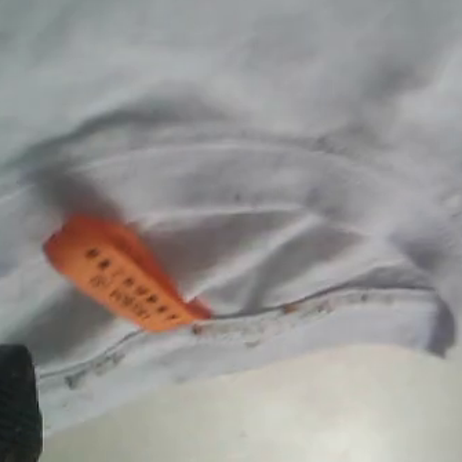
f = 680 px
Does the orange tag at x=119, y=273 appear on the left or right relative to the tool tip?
Left, I think.
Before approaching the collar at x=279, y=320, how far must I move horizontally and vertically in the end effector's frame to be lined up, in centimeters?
You'd move 0.8 cm left and 2.8 cm down.
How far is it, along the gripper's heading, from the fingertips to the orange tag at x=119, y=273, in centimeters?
Something like 5.1 cm.
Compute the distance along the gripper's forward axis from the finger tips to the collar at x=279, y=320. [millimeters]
About 75 mm.
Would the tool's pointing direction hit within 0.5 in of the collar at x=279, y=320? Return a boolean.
False
